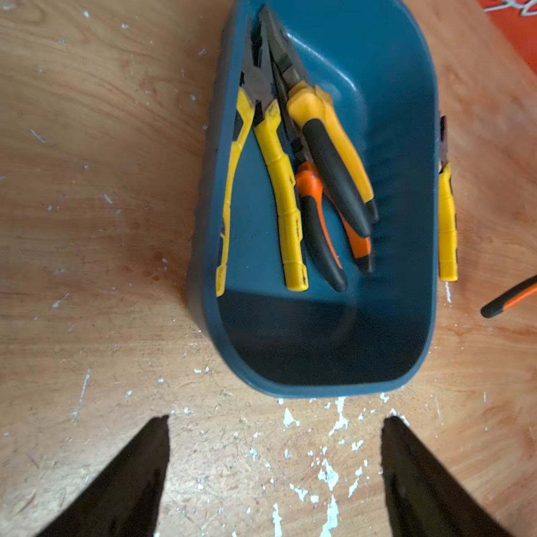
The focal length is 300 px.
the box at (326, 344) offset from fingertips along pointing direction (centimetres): 11
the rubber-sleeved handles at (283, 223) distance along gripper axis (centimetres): 13
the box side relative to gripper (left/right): right
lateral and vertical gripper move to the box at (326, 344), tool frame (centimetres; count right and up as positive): (4, -7)
